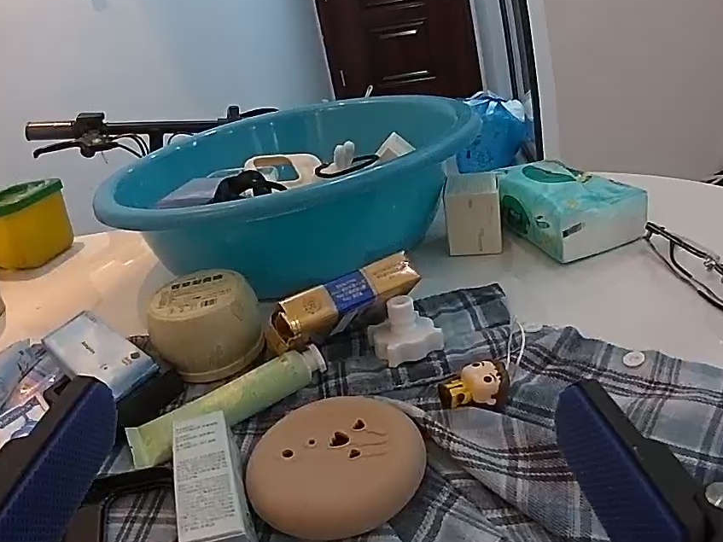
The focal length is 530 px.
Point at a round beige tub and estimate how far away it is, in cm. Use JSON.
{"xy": [206, 319], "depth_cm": 29.3}
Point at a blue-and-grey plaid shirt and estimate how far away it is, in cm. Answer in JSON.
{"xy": [521, 510], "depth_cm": 17.9}
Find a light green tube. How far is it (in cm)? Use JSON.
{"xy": [230, 398], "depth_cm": 26.7}
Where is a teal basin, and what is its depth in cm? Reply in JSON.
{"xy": [281, 213], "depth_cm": 30.9}
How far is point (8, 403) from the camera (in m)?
0.29
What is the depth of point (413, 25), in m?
3.89
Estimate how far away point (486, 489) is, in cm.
19.7
